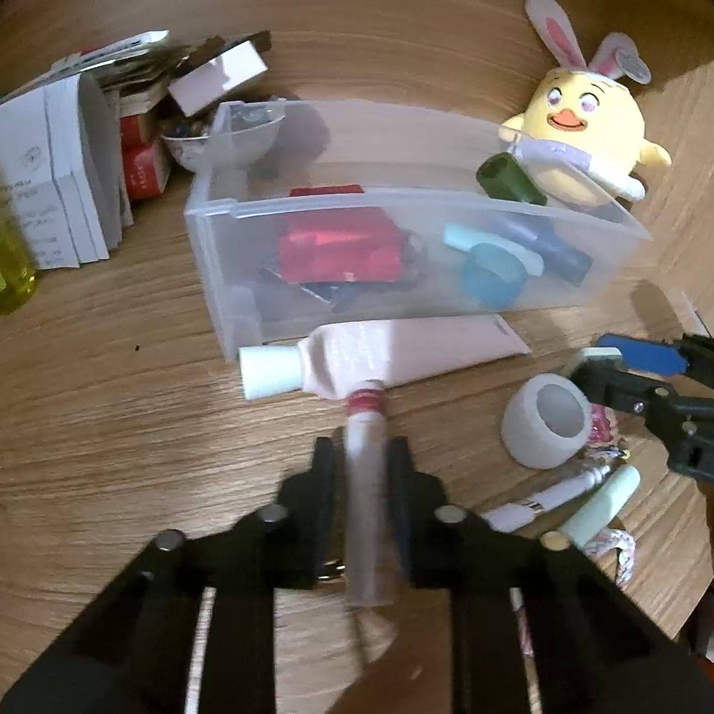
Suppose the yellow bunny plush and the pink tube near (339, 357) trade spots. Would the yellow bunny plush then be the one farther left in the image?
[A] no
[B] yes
[B]

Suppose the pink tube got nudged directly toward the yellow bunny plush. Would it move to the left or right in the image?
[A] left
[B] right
[B]

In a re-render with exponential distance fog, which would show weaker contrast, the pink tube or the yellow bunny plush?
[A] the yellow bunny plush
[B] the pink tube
[A]

